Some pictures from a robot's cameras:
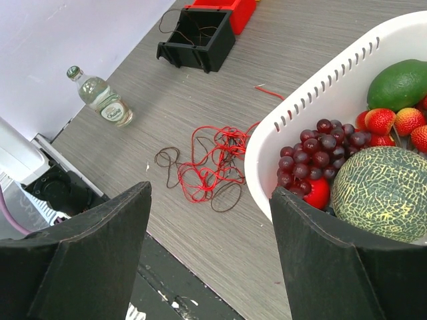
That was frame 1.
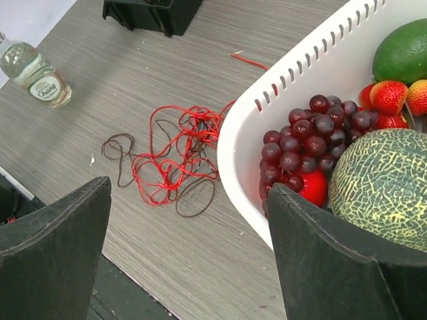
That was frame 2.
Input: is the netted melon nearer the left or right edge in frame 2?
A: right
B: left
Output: A
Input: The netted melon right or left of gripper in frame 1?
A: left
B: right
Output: B
